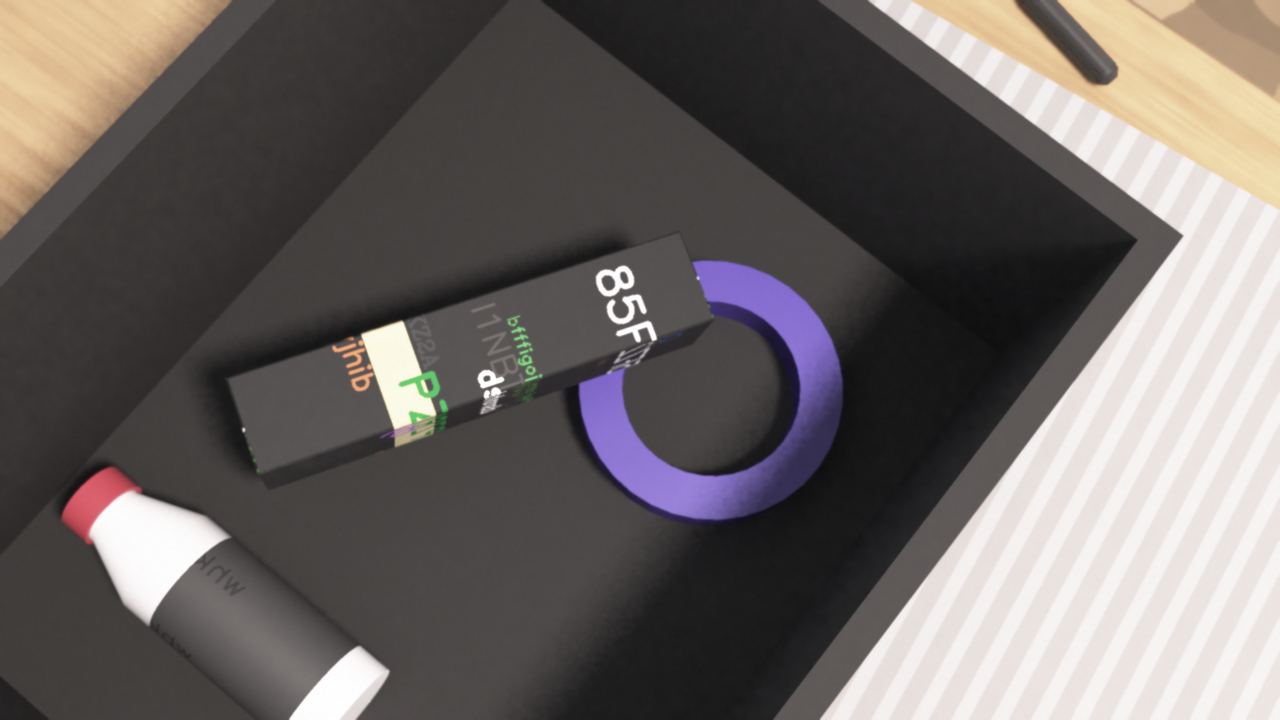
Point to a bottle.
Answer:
(222, 606)

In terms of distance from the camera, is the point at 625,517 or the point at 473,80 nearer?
the point at 625,517

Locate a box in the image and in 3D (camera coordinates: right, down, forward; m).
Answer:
(468, 360), at (-0.066, 0.000, 0.556)

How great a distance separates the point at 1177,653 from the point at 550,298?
12.26 inches

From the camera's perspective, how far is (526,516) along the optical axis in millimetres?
624

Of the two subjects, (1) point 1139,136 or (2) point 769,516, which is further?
(1) point 1139,136

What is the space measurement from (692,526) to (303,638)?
16.9cm

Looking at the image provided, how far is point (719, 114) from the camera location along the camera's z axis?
643 mm

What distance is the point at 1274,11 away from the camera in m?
1.363

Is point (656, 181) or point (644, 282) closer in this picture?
point (644, 282)

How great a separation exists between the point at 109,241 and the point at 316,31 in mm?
107

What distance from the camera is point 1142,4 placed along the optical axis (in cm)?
135.9

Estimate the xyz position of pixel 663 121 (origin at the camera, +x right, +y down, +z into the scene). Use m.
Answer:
(0.011, -0.110, 0.667)

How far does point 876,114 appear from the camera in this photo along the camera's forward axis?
1.775ft

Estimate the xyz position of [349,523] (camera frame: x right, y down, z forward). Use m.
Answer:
(-0.124, 0.070, 0.621)

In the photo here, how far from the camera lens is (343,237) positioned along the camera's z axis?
649 millimetres

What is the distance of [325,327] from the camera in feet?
2.098

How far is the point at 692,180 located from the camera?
2.170 feet

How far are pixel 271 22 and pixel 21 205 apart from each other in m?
0.218
